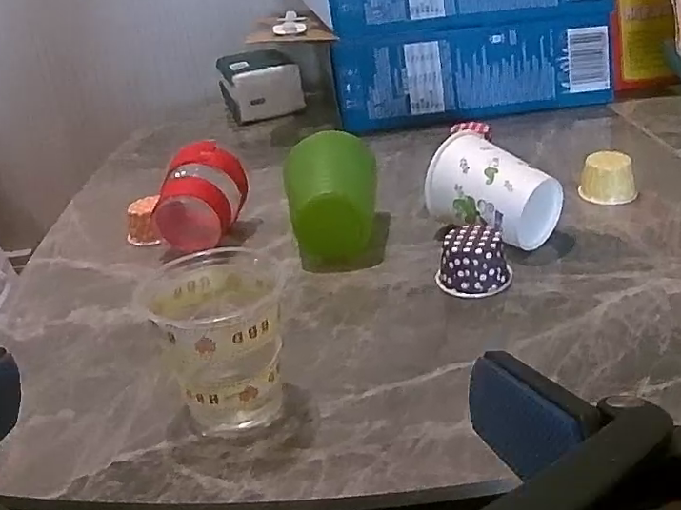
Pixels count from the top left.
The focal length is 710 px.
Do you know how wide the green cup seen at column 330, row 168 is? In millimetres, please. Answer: 60mm
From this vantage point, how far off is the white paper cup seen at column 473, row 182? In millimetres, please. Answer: 453mm
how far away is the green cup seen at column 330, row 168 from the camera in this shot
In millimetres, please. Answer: 494mm
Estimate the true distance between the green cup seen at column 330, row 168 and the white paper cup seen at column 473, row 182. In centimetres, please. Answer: 10.0cm
